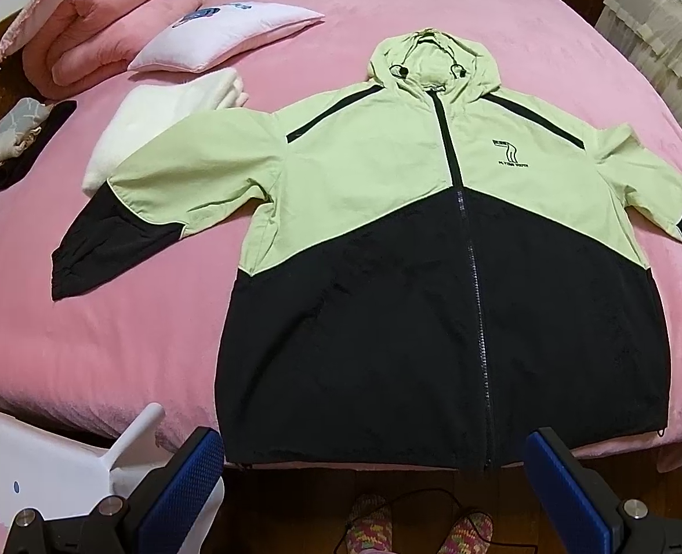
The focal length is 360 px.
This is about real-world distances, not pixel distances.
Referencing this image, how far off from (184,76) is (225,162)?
1.565 feet

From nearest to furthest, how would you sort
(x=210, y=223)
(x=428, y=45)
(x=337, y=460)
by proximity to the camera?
(x=337, y=460) → (x=210, y=223) → (x=428, y=45)

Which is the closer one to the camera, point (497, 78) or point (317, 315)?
point (317, 315)

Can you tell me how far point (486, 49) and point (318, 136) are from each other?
1.462 ft

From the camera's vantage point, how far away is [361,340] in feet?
1.237

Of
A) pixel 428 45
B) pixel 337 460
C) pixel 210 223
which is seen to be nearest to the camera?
pixel 337 460

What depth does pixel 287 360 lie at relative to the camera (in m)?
0.375

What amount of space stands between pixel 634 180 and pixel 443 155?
1.097 feet

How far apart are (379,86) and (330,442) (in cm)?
57.8

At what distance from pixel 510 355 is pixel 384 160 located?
0.314m

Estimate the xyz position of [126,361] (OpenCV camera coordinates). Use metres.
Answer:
(-0.280, 0.097, 0.397)

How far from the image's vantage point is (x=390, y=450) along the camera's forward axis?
0.332 metres

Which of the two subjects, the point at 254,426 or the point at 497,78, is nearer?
the point at 254,426

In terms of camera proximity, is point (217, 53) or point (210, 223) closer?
point (210, 223)

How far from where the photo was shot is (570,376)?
326 mm

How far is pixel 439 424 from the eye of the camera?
33.0 centimetres

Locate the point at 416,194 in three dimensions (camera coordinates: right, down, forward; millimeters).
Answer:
(97, -110, 460)

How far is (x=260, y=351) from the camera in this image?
375 mm

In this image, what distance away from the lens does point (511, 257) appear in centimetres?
39.8

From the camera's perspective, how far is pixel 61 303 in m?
0.458

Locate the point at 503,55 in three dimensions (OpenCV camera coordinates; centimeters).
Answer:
(35.0, -52.8, 65.3)

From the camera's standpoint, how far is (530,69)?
619 millimetres

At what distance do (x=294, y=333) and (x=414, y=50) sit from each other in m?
0.655
